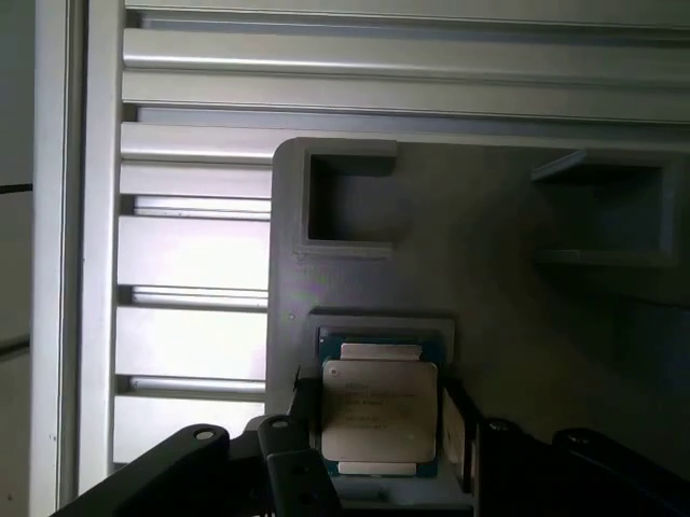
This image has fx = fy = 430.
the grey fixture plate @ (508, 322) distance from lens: 177 millimetres
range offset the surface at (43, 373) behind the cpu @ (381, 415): 30 millimetres
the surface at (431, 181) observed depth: 176 millimetres
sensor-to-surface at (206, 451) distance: 97 millimetres
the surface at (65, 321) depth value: 185 millimetres
